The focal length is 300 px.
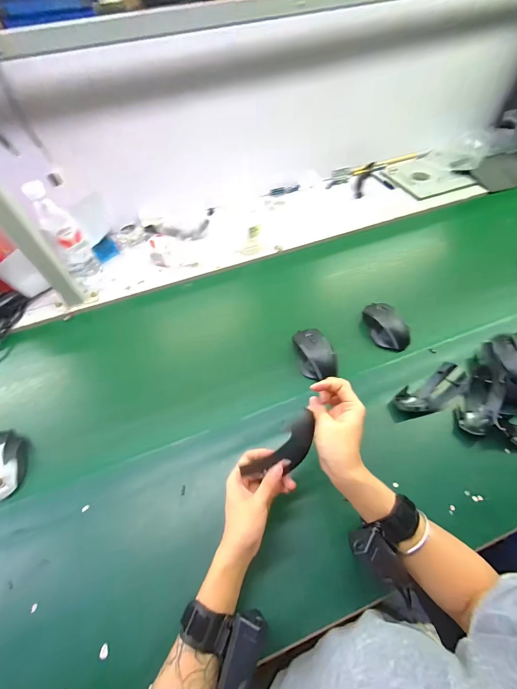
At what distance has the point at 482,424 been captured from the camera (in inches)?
17.53

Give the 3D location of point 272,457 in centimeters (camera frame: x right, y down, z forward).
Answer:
(1.7, 14.0, 35.6)

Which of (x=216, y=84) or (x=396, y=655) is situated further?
(x=216, y=84)

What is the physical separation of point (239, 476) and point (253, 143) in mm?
934

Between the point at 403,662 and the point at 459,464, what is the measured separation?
12.32 inches

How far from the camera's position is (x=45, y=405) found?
672 mm

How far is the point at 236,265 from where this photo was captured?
2.575ft

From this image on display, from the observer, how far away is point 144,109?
2.717 ft

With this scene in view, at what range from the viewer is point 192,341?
104.3cm

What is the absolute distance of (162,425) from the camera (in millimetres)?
1049

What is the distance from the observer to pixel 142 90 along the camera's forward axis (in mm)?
797

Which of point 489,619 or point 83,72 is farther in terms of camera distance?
point 83,72

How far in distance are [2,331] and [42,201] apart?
30.0 centimetres

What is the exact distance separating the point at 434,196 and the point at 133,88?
84.8 cm

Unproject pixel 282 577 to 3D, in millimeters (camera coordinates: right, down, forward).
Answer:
(38, 364, 438)

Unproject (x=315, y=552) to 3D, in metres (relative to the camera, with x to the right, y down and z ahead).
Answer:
(0.091, 0.330, 0.446)

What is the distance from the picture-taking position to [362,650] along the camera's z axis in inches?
9.14

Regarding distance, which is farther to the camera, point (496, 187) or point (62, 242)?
point (496, 187)

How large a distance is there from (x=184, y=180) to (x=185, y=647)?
1078mm

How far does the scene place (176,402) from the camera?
42.12 inches

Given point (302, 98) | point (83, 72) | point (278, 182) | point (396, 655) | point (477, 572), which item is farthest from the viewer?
point (278, 182)

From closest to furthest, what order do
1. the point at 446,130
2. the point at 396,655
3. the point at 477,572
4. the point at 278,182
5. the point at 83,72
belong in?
the point at 396,655 < the point at 477,572 < the point at 83,72 < the point at 278,182 < the point at 446,130

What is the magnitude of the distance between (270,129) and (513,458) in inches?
38.29
